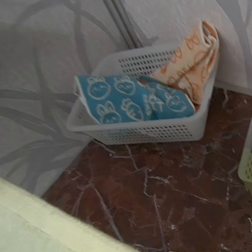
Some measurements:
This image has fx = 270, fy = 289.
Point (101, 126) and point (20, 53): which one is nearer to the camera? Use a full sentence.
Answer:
In the depth comparison of point (101, 126) and point (20, 53), the closer one is point (101, 126).
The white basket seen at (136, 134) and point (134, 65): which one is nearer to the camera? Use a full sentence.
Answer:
In the depth comparison of the white basket seen at (136, 134) and point (134, 65), the closer one is the white basket seen at (136, 134).
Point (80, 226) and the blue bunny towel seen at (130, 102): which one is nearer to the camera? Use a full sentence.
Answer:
In the depth comparison of point (80, 226) and the blue bunny towel seen at (130, 102), the closer one is point (80, 226).
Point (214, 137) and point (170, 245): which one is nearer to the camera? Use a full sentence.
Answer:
In the depth comparison of point (214, 137) and point (170, 245), the closer one is point (170, 245).
